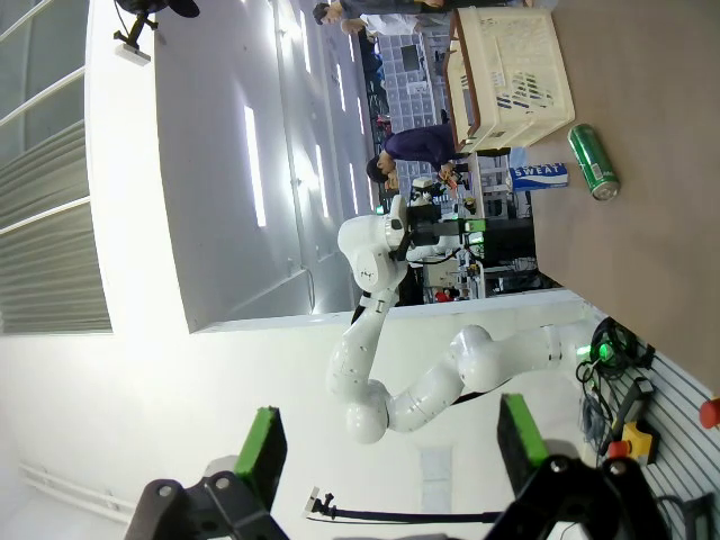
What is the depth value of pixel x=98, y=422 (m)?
Pixel x=98, y=422 sits about 2.04m away.

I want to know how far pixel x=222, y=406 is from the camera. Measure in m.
About 1.78m.

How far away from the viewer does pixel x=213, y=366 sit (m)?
Roughly 1.79m.

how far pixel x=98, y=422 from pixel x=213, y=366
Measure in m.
My estimate is 1.03m.

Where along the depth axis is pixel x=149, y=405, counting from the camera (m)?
That's 1.92m.

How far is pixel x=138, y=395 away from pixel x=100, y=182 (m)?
1.29m

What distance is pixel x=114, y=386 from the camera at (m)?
About 1.99m from the camera.

